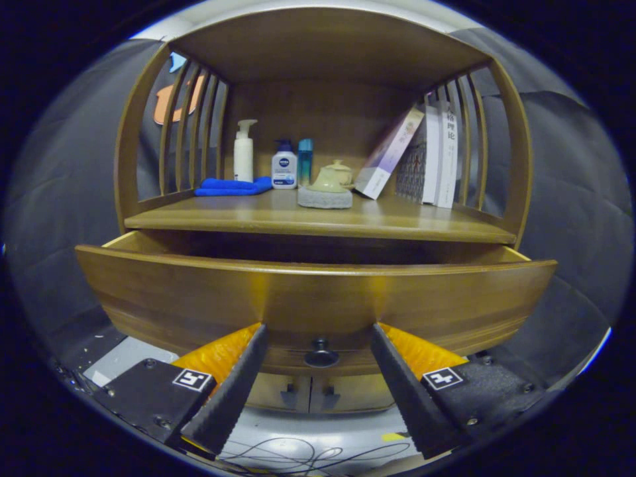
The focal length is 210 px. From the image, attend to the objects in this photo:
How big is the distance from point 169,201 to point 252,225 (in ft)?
0.748

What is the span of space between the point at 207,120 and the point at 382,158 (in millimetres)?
398

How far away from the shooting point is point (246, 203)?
0.308 metres

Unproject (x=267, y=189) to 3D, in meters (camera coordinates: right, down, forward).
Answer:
(-0.112, -0.123, 0.452)

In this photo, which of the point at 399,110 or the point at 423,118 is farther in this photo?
the point at 399,110

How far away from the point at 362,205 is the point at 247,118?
419 mm

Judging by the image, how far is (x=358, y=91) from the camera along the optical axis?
1.388ft

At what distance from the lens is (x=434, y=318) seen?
0.138m

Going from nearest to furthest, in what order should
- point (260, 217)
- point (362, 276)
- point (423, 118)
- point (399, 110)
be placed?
point (362, 276) < point (260, 217) < point (423, 118) < point (399, 110)

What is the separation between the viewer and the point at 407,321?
13.8 centimetres

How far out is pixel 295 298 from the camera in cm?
12.9

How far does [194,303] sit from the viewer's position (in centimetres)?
13.2

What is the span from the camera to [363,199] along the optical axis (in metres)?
0.384

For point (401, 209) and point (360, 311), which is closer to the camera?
point (360, 311)

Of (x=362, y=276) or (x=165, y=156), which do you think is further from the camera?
(x=165, y=156)

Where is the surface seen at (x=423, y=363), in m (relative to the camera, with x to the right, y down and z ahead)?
(0.055, 0.074, 0.081)

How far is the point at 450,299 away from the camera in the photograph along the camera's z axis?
0.434 feet

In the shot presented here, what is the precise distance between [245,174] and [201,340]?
40.0 cm

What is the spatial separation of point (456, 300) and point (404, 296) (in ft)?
0.167

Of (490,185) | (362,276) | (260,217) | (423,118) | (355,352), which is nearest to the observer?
(362,276)

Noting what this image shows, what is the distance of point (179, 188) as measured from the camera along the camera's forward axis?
334mm

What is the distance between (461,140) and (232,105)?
570 millimetres

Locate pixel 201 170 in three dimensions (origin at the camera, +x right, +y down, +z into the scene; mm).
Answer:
(-258, -174, 400)
